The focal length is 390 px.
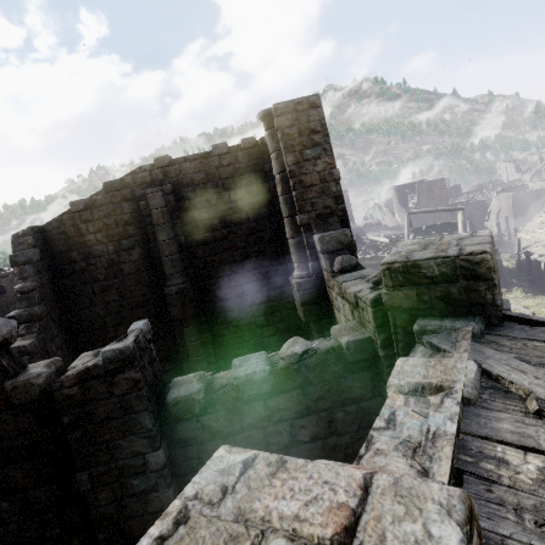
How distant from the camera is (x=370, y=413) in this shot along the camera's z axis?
22.6ft

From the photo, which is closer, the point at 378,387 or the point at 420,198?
the point at 378,387

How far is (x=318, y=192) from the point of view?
10486 mm

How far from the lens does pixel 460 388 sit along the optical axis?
3.66 metres

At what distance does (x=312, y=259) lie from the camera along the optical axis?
424 inches

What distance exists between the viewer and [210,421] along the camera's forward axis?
664 centimetres

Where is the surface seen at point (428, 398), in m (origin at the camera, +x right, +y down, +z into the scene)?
(1.40, 1.11, 3.76)

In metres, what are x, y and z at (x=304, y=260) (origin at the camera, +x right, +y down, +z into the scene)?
(0.87, -0.39, 11.05)

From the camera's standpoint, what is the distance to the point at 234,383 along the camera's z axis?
258 inches

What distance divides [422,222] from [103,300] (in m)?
52.8

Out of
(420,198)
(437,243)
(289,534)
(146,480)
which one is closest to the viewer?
(289,534)

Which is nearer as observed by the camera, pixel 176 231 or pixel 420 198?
pixel 176 231

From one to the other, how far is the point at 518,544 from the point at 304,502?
4.77 ft

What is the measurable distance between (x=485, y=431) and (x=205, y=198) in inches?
521

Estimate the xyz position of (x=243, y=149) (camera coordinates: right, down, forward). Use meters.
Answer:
(-1.16, -4.87, 14.86)

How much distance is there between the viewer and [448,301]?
5.17 metres

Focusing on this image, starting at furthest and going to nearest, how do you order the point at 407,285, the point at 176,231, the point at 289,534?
the point at 176,231 > the point at 407,285 > the point at 289,534

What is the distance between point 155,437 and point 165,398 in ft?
2.66

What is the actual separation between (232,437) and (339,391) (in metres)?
1.93

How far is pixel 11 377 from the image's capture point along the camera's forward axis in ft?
20.1

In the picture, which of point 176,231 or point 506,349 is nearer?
point 506,349

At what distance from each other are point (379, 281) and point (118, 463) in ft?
17.2

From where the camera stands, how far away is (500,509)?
8.70 ft
